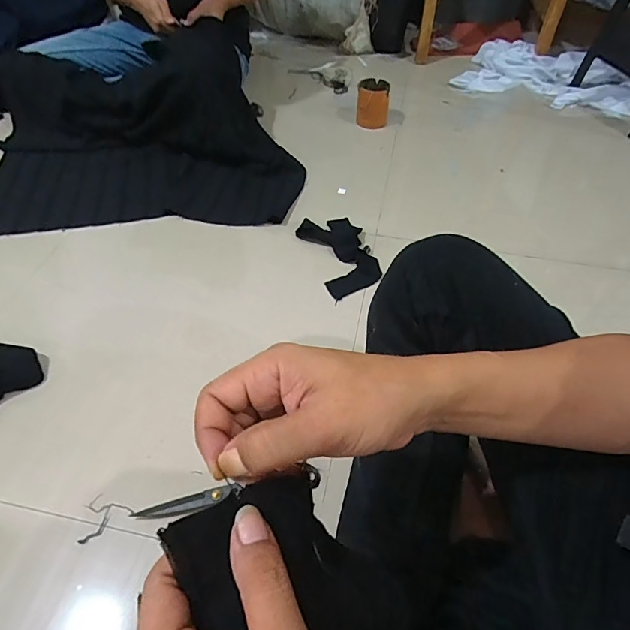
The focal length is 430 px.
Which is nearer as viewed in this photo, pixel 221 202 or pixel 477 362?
pixel 477 362

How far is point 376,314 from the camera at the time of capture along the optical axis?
0.447m

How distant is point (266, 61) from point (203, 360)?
3.399 ft

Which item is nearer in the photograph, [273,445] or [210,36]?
[273,445]

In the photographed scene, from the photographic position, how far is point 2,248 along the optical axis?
832 mm

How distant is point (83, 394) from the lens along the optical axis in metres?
0.649

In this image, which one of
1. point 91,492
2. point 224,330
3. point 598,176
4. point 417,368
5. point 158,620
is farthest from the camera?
point 598,176

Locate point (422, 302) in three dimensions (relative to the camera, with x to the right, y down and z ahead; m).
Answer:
(0.103, -0.012, 0.409)

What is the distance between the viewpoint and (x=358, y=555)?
1.391 feet

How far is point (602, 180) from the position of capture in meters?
1.156

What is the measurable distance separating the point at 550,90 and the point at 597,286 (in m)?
0.734

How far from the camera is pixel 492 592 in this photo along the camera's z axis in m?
0.422

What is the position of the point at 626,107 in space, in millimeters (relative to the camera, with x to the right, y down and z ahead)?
(874, -584, 1161)

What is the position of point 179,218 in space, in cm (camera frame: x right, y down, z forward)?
(-27.2, -19.5, 87.2)

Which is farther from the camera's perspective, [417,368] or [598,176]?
[598,176]

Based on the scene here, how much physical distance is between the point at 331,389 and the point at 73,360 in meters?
0.585

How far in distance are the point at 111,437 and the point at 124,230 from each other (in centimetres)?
40.5

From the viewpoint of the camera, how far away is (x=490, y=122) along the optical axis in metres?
1.143

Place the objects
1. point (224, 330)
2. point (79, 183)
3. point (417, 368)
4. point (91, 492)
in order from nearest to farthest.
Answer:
point (417, 368), point (91, 492), point (224, 330), point (79, 183)

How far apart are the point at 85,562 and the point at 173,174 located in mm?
746

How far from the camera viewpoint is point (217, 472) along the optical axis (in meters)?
0.236

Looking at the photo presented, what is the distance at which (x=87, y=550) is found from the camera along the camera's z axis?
525 millimetres

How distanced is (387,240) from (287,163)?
0.315 meters
